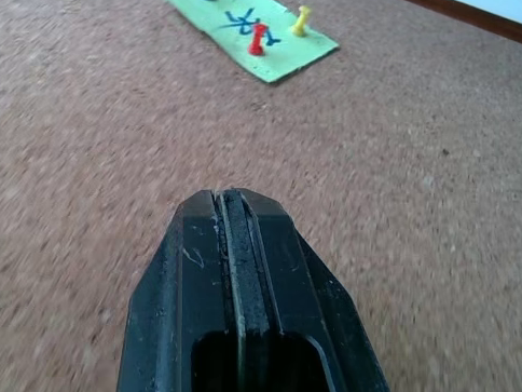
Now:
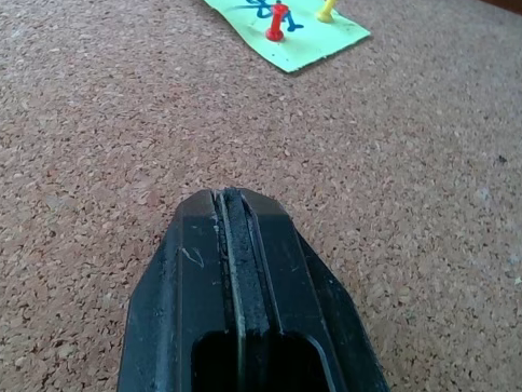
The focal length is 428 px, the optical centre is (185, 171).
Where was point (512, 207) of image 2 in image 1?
[452, 191]
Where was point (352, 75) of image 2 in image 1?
[322, 83]
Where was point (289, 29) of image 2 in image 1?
[268, 44]
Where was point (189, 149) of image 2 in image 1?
[189, 153]
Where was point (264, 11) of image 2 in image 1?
[246, 28]
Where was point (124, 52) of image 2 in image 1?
[127, 70]
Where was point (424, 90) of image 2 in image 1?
[383, 94]
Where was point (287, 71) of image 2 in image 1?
[267, 82]
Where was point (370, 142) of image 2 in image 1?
[338, 141]
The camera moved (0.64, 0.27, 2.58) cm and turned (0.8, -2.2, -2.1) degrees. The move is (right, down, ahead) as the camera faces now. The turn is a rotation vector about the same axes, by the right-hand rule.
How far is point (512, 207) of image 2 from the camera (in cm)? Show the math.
Match in image 1: (452, 191)
Lens distortion: too large to triangulate
Estimated depth ~ 12.4 cm
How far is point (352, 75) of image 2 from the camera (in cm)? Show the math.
Match in image 1: (322, 83)
Lens distortion: small
Corrected for the turn = (322, 83) rotated by (-0.8, 2.2, 2.1) degrees = (343, 94)
Disparity in y = 94 - 75 = 19 px
Pixels from centre = 94 - 171 = -77 px
Depth = (focal length * move down - pixels from centre * move ahead) / disparity = (428 * 0.27 - (-77) * 2.58) / 19 = (115.56 - (-198.66)) / 19 = 314.22 / 19 = 16.5 cm
